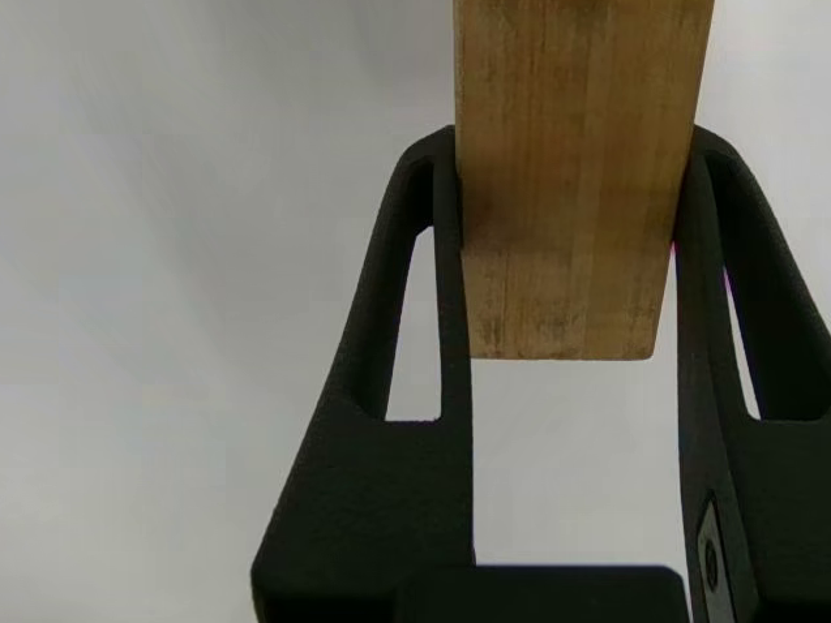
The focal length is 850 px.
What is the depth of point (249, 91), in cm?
20.5
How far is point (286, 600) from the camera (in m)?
0.069
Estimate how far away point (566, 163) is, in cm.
11.8
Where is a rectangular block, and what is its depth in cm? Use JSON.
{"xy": [577, 14], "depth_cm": 10.6}
